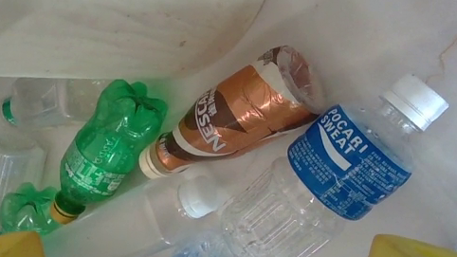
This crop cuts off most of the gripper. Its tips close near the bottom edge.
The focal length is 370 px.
So is the green bottle at (104,150) left of the fingers, or right of them?
Left.

So is the white cap at (410,96) left of the fingers, or right of them?
Right.

Distance from the jaw tips to the white cap at (410,96) along the approach axis? Report lengths in cm.
12.6 centimeters.

